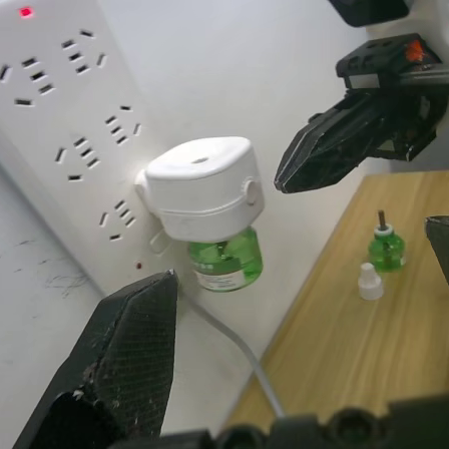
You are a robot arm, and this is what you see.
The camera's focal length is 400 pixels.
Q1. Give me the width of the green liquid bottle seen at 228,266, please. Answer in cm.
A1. 4.0

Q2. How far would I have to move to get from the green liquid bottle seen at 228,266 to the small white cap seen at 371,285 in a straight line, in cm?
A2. 25.1

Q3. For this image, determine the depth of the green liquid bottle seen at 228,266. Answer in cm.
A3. 22.7

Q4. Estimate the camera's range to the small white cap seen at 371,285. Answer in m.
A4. 0.435

